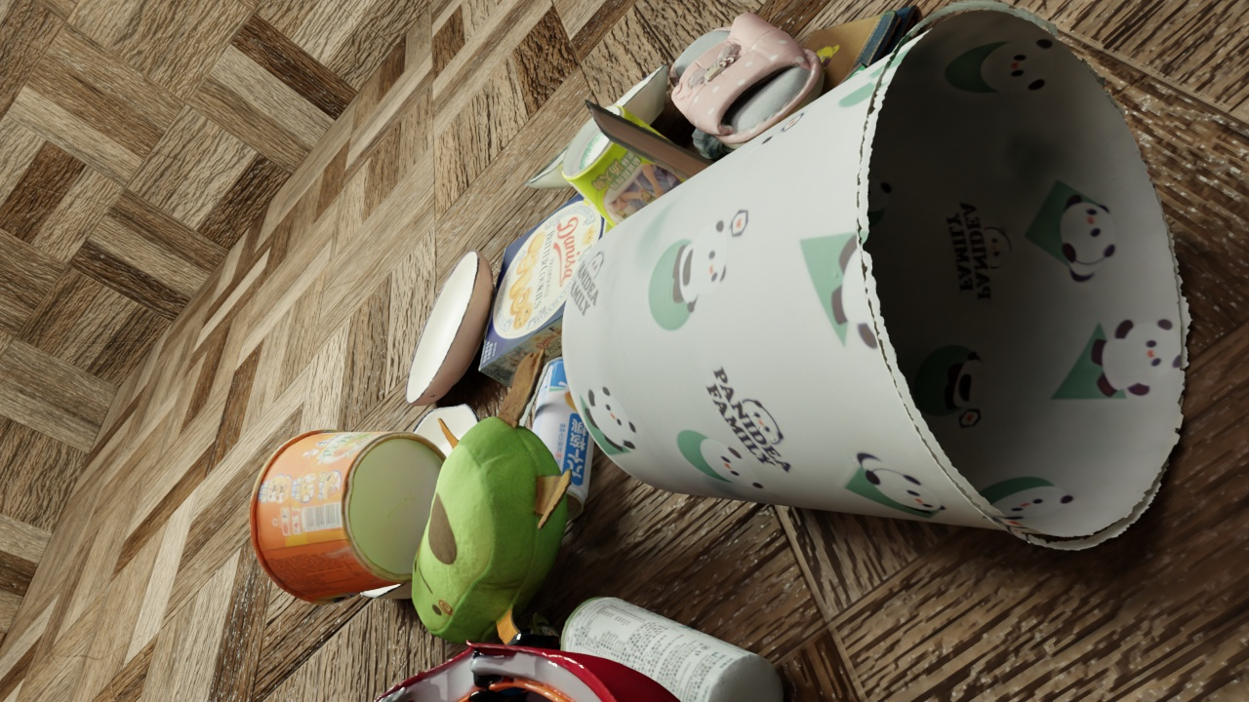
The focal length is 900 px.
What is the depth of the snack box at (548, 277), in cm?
92.1
